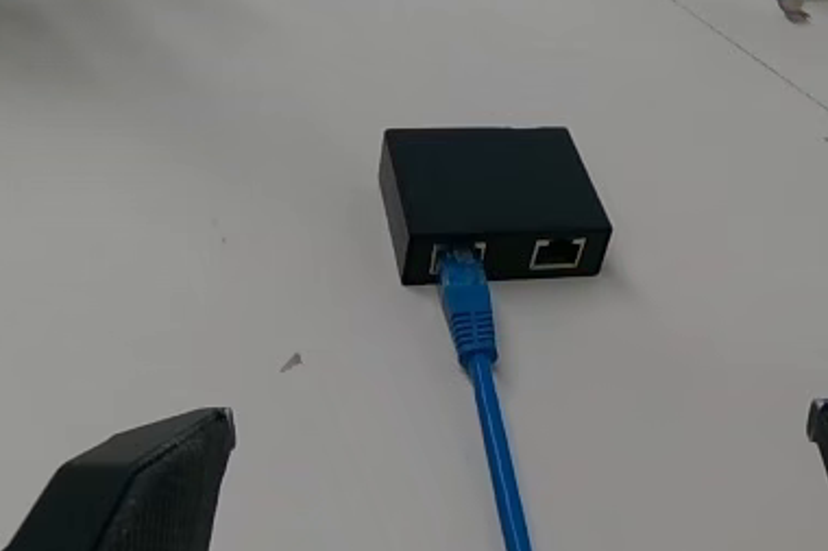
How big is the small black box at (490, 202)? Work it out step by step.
Actual size ≈ 5.8 cm
Opposite edges: (385, 208), (599, 197)
Apparent size = √((599 − 385)² + (208 − 197)²) = 214 px
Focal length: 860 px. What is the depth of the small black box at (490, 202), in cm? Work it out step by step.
Depth = focal length × actual size / apparent size = 860 × 5.8 / 214 = 23.3 cm
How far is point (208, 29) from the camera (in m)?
0.293
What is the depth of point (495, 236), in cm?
21.9
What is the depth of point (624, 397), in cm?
21.2
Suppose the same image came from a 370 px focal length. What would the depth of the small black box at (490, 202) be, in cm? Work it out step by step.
Depth = focal length × actual size / apparent size = 370 × 5.8 / 214 = 10.0 cm
